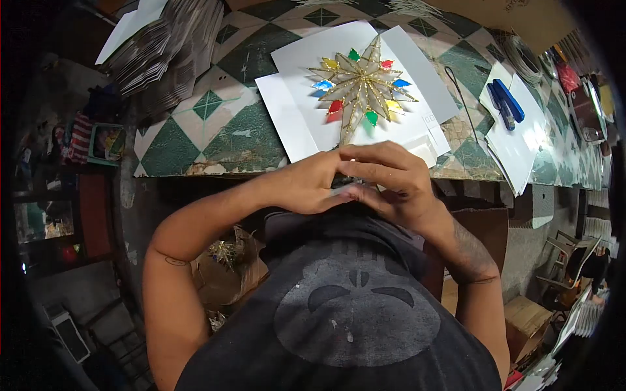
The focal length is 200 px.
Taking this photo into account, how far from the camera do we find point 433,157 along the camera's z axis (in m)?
0.32

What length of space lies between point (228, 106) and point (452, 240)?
1.573 ft

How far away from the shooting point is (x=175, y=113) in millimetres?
384

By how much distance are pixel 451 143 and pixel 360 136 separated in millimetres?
187

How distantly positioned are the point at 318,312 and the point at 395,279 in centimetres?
15.4

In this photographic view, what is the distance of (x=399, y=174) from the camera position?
0.20 metres

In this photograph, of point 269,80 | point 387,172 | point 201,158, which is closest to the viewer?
point 387,172

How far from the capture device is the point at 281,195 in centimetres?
24.2

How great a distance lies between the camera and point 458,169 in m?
0.32

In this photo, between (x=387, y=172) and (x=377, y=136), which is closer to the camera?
(x=387, y=172)

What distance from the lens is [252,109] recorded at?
0.36m

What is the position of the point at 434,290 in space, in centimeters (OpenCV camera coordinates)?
(36.0, 31.1, 49.2)

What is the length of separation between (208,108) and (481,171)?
1.966ft

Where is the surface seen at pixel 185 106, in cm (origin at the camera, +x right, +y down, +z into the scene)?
(-32.3, -20.5, 38.0)

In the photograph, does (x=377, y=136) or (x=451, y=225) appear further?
(x=377, y=136)

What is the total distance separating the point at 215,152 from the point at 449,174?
1.525 feet

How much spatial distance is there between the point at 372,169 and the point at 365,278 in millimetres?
184

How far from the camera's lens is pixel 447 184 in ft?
3.36

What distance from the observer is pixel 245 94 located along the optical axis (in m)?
0.36

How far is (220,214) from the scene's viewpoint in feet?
0.80

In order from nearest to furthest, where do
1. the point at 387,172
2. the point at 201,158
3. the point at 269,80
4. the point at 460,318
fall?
the point at 387,172
the point at 460,318
the point at 269,80
the point at 201,158

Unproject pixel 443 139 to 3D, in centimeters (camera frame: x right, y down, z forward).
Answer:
(23.9, -9.8, 32.1)
